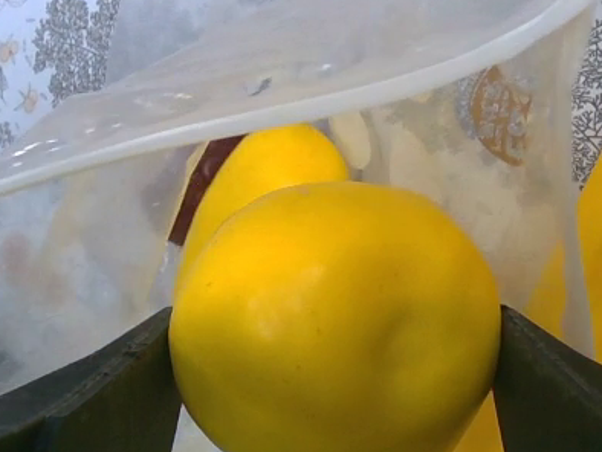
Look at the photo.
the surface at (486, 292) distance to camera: 123mm
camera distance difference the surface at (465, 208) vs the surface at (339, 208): 117mm
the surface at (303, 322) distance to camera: 107mm
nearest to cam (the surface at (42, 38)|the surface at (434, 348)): The surface at (434, 348)
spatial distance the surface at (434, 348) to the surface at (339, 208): 33mm
